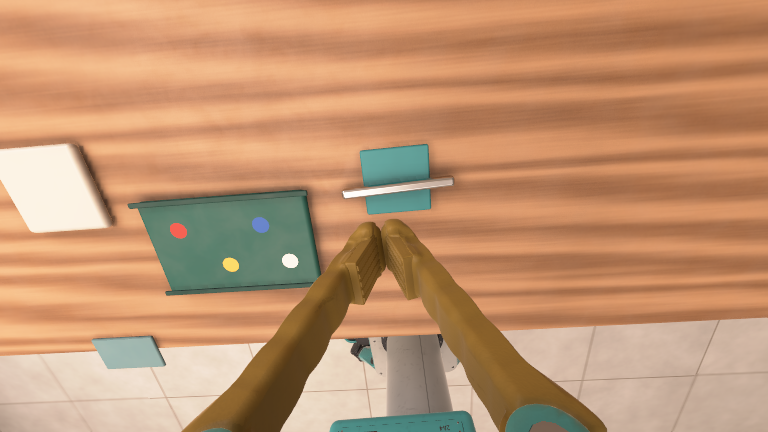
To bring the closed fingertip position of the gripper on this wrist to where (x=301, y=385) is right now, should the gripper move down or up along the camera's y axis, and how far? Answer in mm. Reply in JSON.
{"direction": "down", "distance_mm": 43}

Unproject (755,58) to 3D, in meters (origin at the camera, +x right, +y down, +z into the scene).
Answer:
(0.428, -0.181, 0.327)

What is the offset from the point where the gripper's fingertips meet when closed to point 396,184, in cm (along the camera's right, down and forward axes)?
(1.6, -5.8, 19.4)

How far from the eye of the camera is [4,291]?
46.6cm

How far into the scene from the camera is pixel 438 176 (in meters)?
0.383

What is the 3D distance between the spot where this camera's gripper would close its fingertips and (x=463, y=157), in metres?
0.243

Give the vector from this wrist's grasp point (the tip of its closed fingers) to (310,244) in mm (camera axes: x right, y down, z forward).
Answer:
(-106, 24, 233)

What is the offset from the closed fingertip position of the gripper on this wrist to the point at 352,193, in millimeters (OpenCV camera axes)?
(-41, -46, 197)

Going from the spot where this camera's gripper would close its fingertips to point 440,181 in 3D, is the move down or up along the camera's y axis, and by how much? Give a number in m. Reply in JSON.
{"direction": "up", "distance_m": 0.061}

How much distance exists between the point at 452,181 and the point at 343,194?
14.3 cm

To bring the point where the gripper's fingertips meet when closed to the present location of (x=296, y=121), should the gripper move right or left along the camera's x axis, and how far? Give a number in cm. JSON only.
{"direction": "left", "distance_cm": 11.1}

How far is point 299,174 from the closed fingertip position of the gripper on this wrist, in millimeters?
250

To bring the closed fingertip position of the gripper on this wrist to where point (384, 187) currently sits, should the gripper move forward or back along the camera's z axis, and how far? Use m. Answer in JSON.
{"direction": "forward", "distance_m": 0.194}

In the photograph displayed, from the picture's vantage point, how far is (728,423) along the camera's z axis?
167.6 centimetres

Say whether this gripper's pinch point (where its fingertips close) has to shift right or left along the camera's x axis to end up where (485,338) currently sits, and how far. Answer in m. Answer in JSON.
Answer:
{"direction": "right", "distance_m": 0.031}

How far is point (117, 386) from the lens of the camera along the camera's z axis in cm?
165.8

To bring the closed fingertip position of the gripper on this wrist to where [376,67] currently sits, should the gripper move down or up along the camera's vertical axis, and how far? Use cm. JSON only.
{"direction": "up", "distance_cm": 19.3}

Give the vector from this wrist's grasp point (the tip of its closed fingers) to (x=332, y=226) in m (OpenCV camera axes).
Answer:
(-0.075, -0.001, 0.237)
